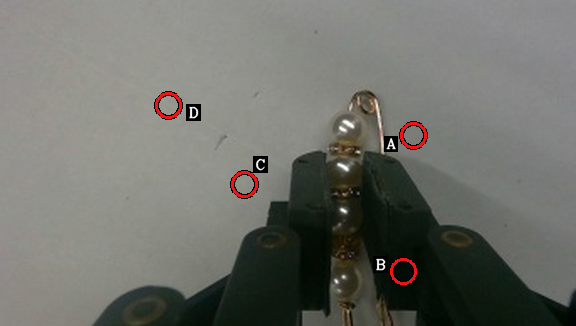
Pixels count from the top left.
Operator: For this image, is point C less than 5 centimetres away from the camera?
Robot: Nope.
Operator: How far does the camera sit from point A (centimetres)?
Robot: 11
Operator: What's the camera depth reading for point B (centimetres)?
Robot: 7
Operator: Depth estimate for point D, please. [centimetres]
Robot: 12
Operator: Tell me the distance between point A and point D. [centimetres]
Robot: 8
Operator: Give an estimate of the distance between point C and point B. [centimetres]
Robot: 6
